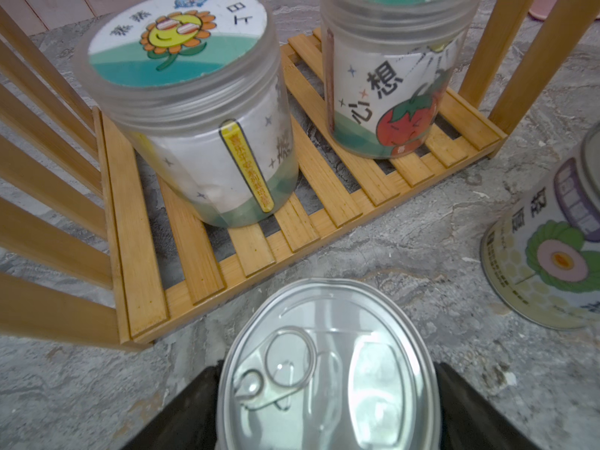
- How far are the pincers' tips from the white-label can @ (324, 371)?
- 11 millimeters
